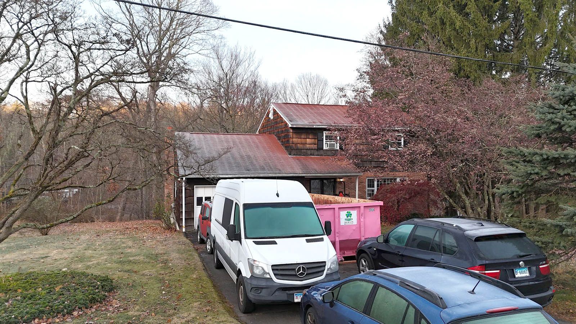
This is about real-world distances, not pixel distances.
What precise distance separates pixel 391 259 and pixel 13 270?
10291mm

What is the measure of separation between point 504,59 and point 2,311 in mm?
22339

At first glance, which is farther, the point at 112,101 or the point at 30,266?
the point at 112,101

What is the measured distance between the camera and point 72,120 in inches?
370

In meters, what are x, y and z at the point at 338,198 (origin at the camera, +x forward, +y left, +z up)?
(14.36, -1.95, -1.41)

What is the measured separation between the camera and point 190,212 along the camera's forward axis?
18.0 meters

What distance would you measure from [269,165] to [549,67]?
54.8ft

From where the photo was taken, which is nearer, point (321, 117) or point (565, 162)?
point (565, 162)

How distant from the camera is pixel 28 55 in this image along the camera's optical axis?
7.58 metres

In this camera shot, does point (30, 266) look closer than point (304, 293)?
No

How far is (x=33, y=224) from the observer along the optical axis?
6762 mm

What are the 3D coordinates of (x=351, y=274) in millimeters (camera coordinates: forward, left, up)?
(9969, -1695, -2975)

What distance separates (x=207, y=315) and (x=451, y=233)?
4.67m

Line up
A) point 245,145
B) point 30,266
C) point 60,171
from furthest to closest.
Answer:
point 245,145, point 30,266, point 60,171

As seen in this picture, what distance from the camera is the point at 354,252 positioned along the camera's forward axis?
11.5 metres

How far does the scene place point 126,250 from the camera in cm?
1311

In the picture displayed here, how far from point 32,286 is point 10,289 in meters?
0.38

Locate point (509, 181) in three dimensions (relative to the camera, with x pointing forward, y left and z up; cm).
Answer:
(1286, -759, -67)

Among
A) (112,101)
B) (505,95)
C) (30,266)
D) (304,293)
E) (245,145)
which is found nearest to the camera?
(304,293)

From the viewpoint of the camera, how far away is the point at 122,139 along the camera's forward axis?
1259 centimetres

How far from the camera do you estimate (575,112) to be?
7855mm

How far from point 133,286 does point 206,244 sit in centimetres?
459

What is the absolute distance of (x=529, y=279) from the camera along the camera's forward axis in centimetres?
612
